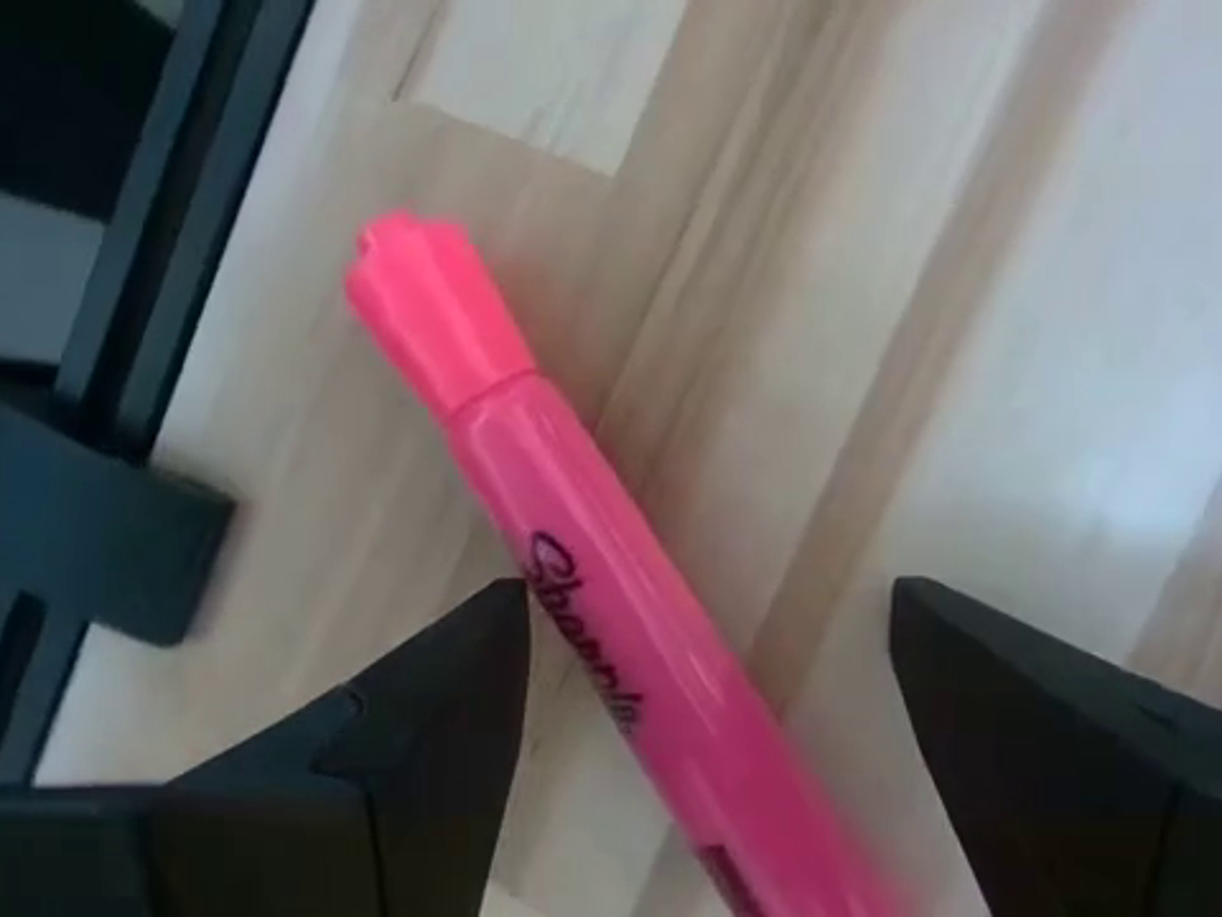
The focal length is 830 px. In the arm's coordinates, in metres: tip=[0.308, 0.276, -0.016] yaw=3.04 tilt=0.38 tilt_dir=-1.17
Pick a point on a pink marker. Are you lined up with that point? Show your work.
Pink marker: pixel (787, 864)
Spot straight below the gripper: (715, 601)
Gap right in the image ≈ 0.010 m
Gap up in the image ≈ -0.024 m
Image right, in the arm's axes = (cos(yaw), sin(yaw)) = (cos(3.04), sin(3.04)) = (-0.995, 0.101)
Image up, in the arm's axes = (-sin(yaw), cos(yaw)) = (-0.101, -0.995)
Move = gap right · image right + gap up · image up = 0.010 · (-0.995, 0.101) + (-0.024) · (-0.101, -0.995) = (-0.008, 0.025) m
Target = tip + move = (0.308, 0.276) + (-0.008, 0.025) = (0.300, 0.301) m
Distance to move = √((-0.008)² + 0.025²) = 0.026 m
Lined up (within 0.02 m)? 0.026 ≥ 0.02, so no
